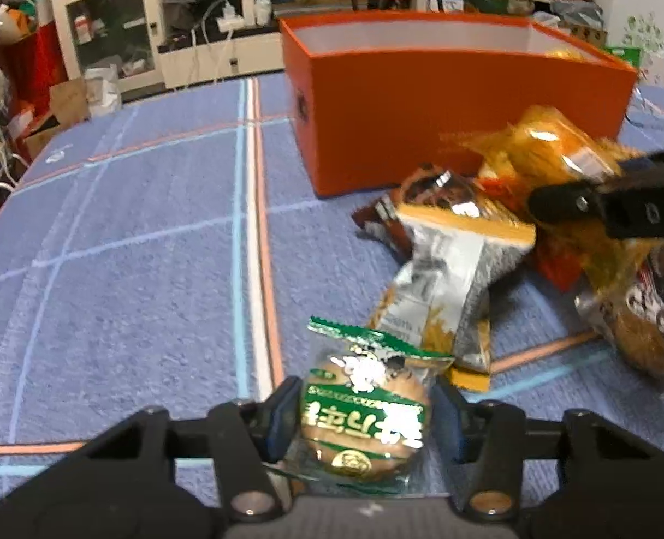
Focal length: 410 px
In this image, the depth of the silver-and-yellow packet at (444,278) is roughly 170 millimeters.
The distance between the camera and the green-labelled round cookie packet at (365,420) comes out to 128 millimeters.
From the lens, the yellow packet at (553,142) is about 172 millimeters away.
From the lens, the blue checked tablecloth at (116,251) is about 264 millimeters away.
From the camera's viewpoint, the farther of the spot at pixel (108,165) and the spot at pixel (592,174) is the spot at pixel (108,165).
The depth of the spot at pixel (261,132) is 375 millimeters.
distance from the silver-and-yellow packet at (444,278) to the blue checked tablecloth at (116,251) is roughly 225 millimeters
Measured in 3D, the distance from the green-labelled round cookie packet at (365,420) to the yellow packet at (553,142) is 156 millimeters.
